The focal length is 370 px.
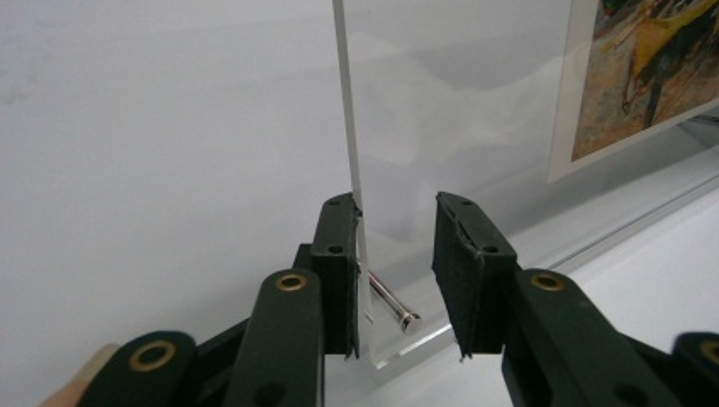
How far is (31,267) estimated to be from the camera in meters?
0.151

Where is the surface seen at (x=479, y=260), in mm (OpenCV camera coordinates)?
(25, 12, 76)

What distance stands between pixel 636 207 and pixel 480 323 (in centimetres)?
20.5

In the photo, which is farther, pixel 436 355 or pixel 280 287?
pixel 436 355

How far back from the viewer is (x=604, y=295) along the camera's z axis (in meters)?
0.177

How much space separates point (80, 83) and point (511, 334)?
0.279 meters

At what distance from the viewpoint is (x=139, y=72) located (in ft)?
0.810

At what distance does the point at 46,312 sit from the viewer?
0.140 metres

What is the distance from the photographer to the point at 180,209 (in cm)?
17.8

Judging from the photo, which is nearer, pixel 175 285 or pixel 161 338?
pixel 161 338

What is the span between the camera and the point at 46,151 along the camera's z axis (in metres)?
0.191

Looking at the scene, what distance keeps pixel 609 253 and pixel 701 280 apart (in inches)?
1.81

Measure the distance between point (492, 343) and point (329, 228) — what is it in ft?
0.147

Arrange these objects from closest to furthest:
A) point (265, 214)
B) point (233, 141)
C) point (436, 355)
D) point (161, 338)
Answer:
point (161, 338) < point (436, 355) < point (265, 214) < point (233, 141)

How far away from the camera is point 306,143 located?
0.221 metres

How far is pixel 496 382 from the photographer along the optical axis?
0.469 ft

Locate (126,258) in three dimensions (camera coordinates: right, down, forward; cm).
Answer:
(-10.1, 2.4, 15.8)
